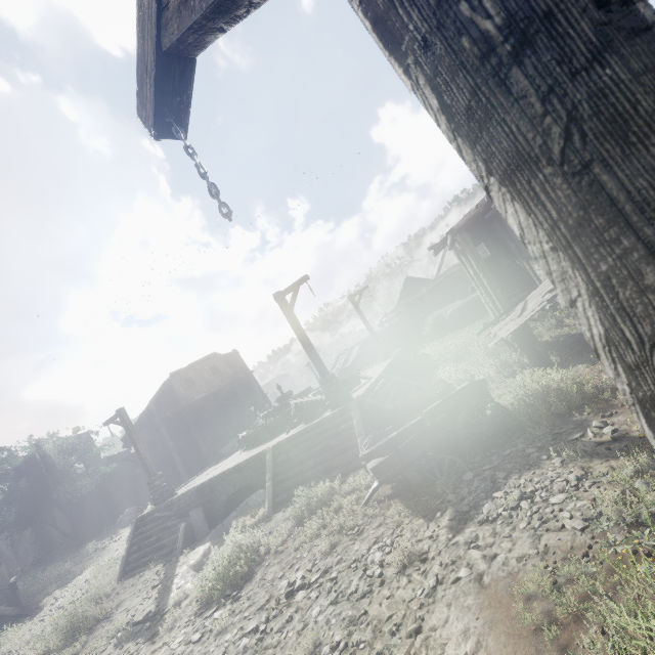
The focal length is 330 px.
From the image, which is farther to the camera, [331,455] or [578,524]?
[331,455]

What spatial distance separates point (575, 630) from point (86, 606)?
1388cm

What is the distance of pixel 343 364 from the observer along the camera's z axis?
117 feet

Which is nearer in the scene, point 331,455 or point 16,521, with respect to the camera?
point 331,455

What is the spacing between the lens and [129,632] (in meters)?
7.70

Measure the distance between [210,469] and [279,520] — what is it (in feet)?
33.5

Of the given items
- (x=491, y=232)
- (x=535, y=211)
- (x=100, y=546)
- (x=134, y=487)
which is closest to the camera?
(x=535, y=211)

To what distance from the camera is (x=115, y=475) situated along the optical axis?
113ft

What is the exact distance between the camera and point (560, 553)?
352 cm

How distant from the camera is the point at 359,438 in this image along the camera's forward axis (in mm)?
9594

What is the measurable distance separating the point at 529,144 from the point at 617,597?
162 inches

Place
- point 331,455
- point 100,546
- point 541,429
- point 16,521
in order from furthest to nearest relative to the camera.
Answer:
point 16,521
point 100,546
point 331,455
point 541,429

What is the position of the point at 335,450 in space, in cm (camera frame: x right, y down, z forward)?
(24, 379, 1006)

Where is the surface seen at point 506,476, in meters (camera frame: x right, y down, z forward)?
(2.88, 2.40, 5.28)

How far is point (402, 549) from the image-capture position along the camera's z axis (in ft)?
16.6

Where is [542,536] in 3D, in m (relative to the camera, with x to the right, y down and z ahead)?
(2.52, 2.45, 3.84)

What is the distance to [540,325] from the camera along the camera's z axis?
12.1m

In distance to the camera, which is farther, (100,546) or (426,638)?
(100,546)

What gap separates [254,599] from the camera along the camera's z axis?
6082 millimetres

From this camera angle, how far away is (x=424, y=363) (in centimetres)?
1861

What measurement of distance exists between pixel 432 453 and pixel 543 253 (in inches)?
294

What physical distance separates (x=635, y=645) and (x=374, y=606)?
113 inches

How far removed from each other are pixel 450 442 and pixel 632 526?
357 cm
